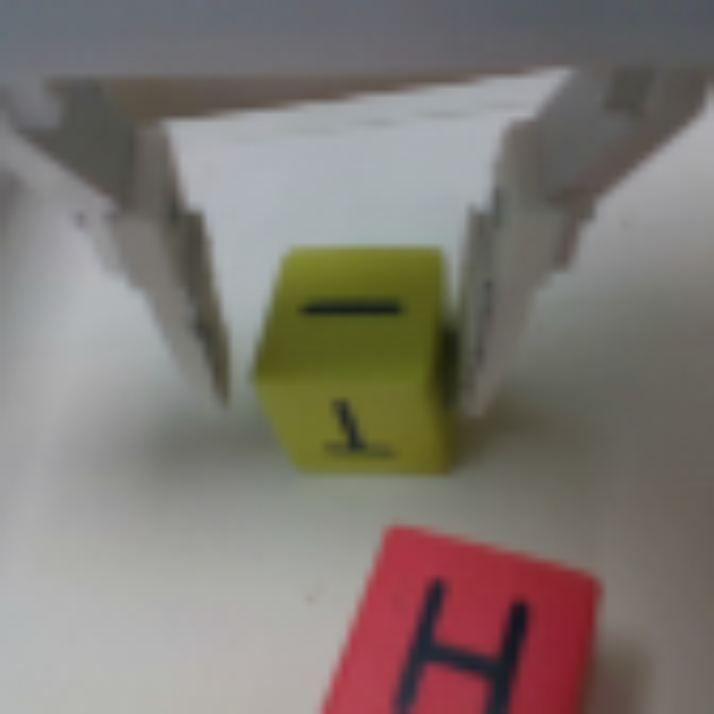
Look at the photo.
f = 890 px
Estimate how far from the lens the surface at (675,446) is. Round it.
around 18 centimetres
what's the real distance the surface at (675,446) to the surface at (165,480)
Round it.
around 11 centimetres
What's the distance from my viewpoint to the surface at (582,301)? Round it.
around 20 centimetres
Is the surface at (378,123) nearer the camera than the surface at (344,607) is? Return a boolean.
false
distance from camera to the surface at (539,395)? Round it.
around 19 centimetres
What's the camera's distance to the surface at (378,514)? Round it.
around 18 centimetres
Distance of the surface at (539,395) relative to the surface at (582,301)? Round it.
around 3 centimetres
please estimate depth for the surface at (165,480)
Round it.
around 20 centimetres
